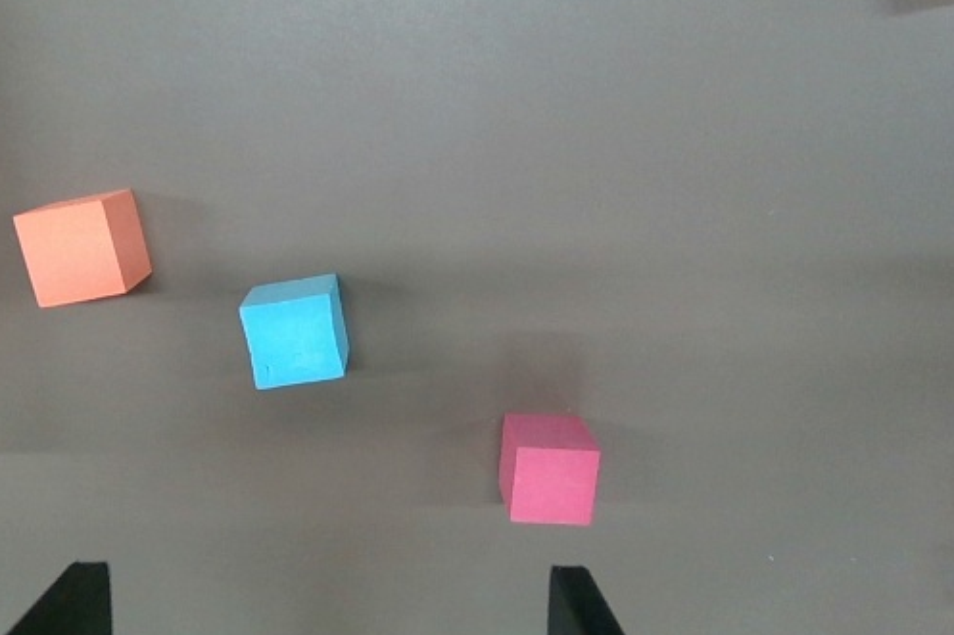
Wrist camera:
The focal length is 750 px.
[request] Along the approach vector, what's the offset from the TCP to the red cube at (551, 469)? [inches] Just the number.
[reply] 13.6
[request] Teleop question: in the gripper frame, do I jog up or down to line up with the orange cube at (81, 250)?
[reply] up
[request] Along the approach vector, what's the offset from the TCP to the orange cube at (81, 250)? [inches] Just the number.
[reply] 12.5
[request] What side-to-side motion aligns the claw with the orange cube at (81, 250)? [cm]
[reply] 18.2 to the left
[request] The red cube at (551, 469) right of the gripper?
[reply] Yes
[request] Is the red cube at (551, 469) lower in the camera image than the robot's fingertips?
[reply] No
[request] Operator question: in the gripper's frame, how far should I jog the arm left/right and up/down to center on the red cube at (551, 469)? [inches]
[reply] 5.1 to the right / 3.3 down
